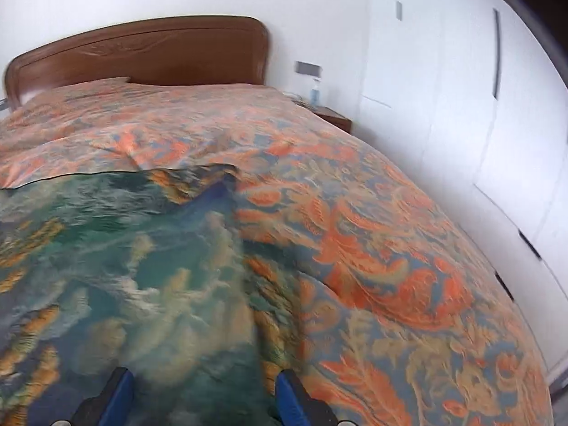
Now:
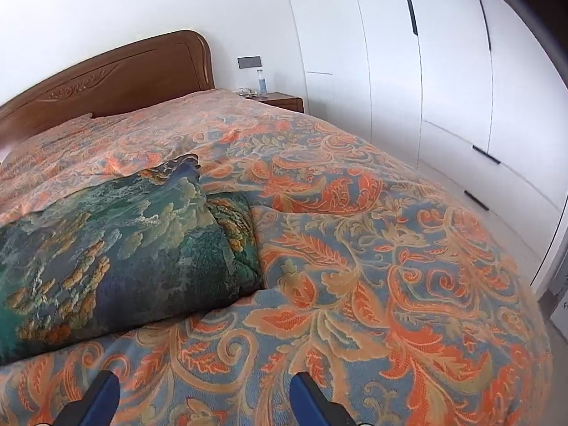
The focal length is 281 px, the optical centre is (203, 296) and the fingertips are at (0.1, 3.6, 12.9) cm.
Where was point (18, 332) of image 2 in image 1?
out of view
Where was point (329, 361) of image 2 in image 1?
out of view
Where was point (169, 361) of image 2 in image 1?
out of view
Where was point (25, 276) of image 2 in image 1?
out of view
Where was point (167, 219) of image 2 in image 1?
[170, 310]
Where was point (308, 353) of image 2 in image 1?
out of view
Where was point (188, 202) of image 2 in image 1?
[214, 278]
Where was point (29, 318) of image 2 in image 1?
out of view
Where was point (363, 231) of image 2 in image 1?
[438, 371]
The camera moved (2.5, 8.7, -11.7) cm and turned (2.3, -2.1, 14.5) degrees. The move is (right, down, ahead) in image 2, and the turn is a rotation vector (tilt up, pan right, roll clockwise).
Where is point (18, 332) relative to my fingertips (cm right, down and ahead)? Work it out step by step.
In image 1: out of view, so can't triangulate
Estimated depth ≈ 23.7 cm
Right of the camera ≈ -18.8 cm
Down from the camera ≈ 3.6 cm
From the fingertips = (right, down, depth) − fingertips = (-18.8, 3.6, 23.7) − (0.1, 3.6, 12.9) = (-18.9, 0.0, 10.8) cm
Is that point where the fingertips would close? no
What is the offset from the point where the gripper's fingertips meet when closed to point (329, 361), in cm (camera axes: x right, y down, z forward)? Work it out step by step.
In image 1: out of view, so can't triangulate
Estimated depth ≈ 17.1 cm
Right of the camera ≈ 8.4 cm
Down from the camera ≈ 4.4 cm
From the fingertips = (right, down, depth) − fingertips = (8.4, 4.4, 17.1) − (0.1, 3.6, 12.9) = (8.3, 0.8, 4.2) cm
Is that point where the fingertips would close? no
